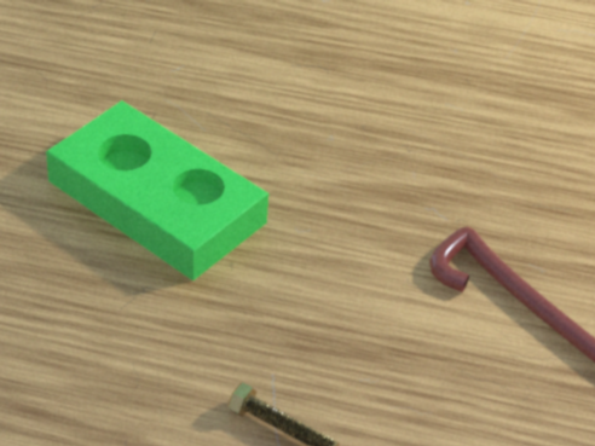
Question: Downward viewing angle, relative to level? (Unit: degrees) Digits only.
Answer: 45

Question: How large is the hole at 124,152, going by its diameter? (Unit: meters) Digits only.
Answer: 0.019

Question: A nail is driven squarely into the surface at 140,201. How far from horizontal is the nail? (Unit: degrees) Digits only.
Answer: 90

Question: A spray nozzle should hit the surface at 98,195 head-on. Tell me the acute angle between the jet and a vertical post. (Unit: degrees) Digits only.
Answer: 89

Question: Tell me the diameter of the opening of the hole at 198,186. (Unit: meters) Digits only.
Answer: 0.018

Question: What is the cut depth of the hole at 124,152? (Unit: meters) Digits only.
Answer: 0.008

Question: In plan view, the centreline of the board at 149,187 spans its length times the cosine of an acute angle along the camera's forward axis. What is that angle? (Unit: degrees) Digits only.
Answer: 53

